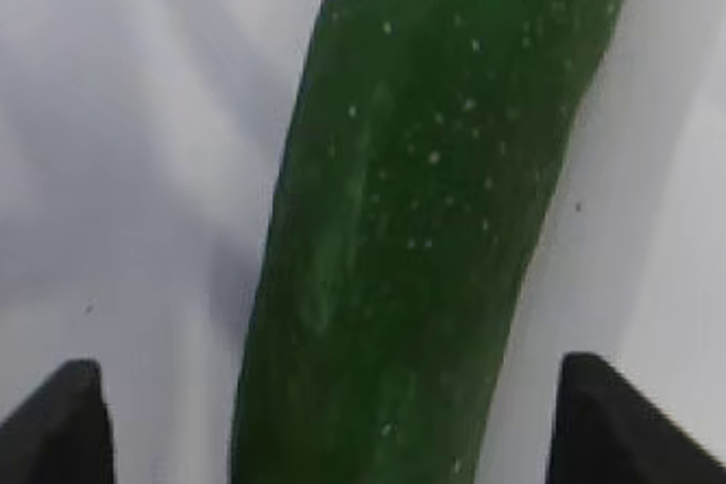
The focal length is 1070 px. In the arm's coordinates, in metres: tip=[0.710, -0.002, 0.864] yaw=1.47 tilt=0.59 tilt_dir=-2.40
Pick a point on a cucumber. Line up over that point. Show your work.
Cucumber: at (437, 225)
Spot straight below the gripper: (470, 350)
Error right in the picture ≈ -0.002 m
Error up in the picture ≈ 0.021 m
Picture right, in the arm's axes = (cos(yaw), sin(yaw)) = (cos(1.47), sin(1.47)) = (0.101, 0.995)
Picture up, in the arm's axes = (-sin(yaw), cos(yaw)) = (-0.995, 0.101)
Move = error right × picture right + error up × picture up = -0.002 × (0.101, 0.995) + 0.021 × (-0.995, 0.101) = (-0.021, 0.000) m
New position = tip + move = (0.710, -0.002) + (-0.021, 0.000) = (0.689, -0.002) m
Distance to move = √((-0.021)² + 0.000²) = 0.021 m
Lined up before the move (within 0.02 m)? 0.021 ≥ 0.02, so no
